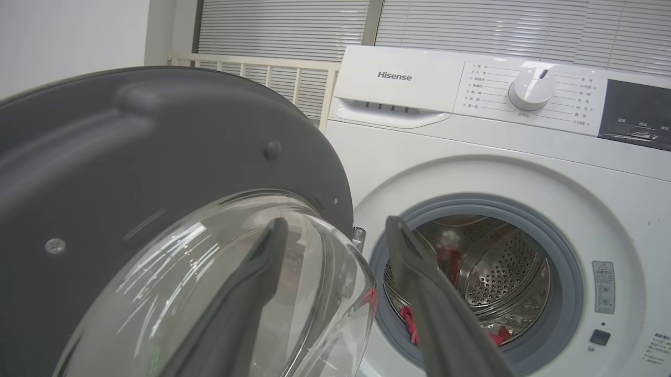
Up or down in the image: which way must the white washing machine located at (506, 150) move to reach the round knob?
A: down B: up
B

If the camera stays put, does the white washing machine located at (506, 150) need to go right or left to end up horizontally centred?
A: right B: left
B

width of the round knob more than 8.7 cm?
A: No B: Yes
A

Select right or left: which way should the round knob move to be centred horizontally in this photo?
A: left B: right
A

